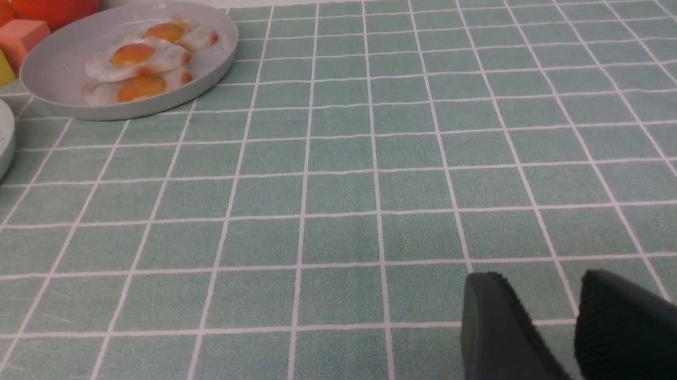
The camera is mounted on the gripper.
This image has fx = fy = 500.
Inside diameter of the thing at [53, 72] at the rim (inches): 7 inches
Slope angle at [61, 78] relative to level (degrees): 7 degrees
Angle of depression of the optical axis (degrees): 44 degrees
